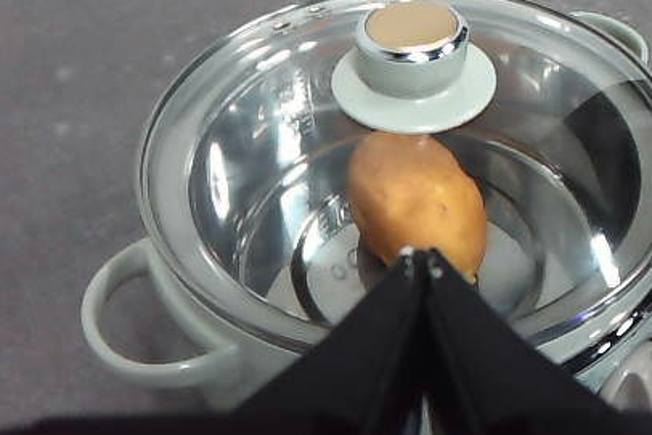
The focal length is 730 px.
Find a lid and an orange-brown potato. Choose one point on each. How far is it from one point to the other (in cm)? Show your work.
Lid: at (575, 156), depth ≈ 39.6 cm
Orange-brown potato: at (415, 198), depth ≈ 34.1 cm
Offset across the image ≈ 8.8 cm
Depth offset = 39.6 − 34.1 = 5.5 cm
Straight-line distance = √(offset across the image² + depth offset²) = √(8.8² + 5.5²) = 10.4 cm
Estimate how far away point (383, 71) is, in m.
0.285
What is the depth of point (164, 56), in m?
0.610
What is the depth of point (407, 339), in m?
0.102
